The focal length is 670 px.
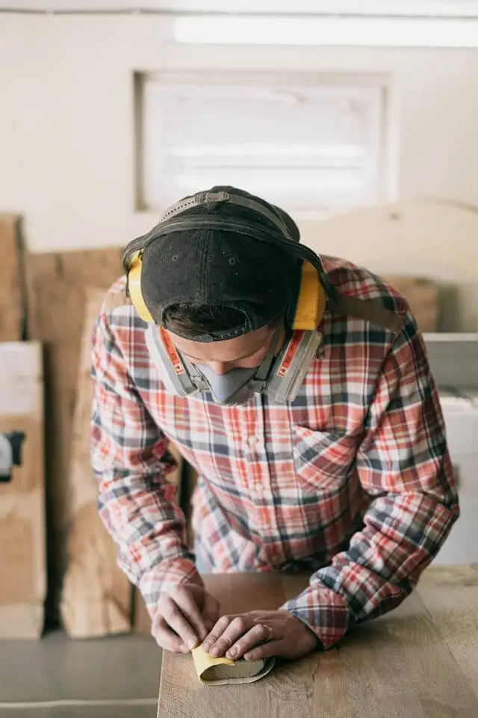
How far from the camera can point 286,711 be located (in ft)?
3.16

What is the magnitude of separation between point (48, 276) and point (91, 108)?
697mm

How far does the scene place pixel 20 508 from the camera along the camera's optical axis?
2721mm

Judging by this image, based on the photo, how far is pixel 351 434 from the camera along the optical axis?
1229 mm

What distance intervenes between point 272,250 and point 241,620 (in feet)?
1.98

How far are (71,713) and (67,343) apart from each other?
1386mm

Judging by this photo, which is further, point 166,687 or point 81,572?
point 81,572

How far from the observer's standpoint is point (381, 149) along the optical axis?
2803 mm

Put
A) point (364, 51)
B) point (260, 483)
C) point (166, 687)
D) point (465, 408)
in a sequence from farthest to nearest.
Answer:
point (364, 51), point (465, 408), point (260, 483), point (166, 687)

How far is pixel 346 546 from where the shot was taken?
4.82 ft

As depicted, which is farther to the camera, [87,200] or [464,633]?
[87,200]

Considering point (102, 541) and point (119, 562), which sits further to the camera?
point (102, 541)

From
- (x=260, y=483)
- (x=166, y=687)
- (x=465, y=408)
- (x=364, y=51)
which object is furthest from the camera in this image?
(x=364, y=51)

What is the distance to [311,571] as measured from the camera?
4.72 feet

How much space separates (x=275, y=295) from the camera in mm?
965

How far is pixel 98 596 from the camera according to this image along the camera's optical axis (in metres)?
2.71

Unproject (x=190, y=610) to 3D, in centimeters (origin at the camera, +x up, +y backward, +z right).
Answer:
(-44, -116, -8)

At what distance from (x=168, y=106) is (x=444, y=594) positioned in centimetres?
219

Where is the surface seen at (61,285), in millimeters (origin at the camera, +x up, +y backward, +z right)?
(305, -2760, -734)

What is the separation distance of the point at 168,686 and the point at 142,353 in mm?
581

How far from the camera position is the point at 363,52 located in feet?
8.75

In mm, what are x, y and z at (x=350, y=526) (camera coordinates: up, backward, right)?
(-367, -1459, 244)

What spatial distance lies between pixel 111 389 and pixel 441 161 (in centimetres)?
195
